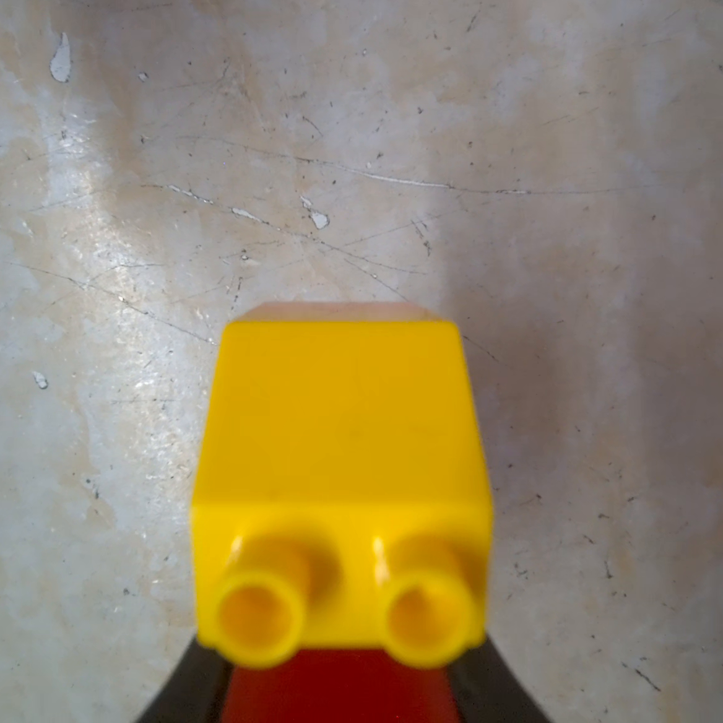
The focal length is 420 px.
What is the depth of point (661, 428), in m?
0.180
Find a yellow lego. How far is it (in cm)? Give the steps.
Position in the image: (380, 559)
Opposite edges: (195, 485), (488, 485)
Size in pixels = 488 - 195 = 293 px
Real size ≈ 4.3 cm
Distance from the camera = focal length × real size / size in pixels = 420 × 4.3 / 293 = 6.2 cm
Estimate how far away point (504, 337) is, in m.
0.174
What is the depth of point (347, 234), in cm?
16.8
